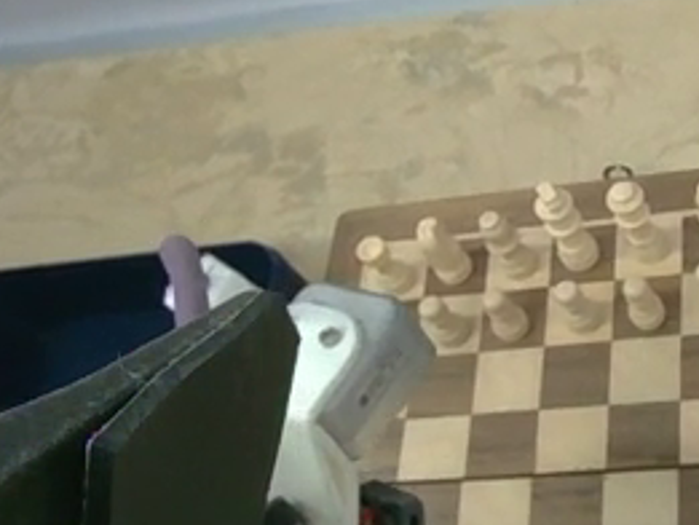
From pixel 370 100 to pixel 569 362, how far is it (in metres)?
0.229

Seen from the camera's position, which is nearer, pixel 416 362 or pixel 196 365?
pixel 196 365

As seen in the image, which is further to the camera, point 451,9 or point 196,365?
point 451,9

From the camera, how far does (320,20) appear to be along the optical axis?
719 mm

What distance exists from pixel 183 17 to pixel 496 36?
8.66 inches

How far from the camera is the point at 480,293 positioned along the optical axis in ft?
1.765

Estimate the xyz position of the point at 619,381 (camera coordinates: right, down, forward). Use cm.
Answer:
(11.3, 5.1, 48.2)

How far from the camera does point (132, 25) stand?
2.583 ft

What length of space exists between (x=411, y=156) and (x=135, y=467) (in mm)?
528

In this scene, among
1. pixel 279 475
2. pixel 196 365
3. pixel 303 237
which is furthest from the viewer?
pixel 303 237

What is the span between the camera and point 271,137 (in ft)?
2.239

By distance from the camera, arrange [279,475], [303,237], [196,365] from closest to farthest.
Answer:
1. [196,365]
2. [279,475]
3. [303,237]

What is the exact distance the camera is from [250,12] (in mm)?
748

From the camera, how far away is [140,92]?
29.57 inches

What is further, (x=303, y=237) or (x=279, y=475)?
(x=303, y=237)

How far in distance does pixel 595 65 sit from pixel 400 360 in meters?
0.325

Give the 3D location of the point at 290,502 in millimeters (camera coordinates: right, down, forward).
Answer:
(-14, 64, 332)

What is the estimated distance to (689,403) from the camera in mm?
463

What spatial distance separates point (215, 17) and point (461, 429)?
0.361 m

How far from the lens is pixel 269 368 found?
0.148 m

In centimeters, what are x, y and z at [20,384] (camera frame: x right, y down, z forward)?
(-16.3, 6.1, 66.2)

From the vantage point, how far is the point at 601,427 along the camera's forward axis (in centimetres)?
47.6

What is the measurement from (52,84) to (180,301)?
19.65 inches
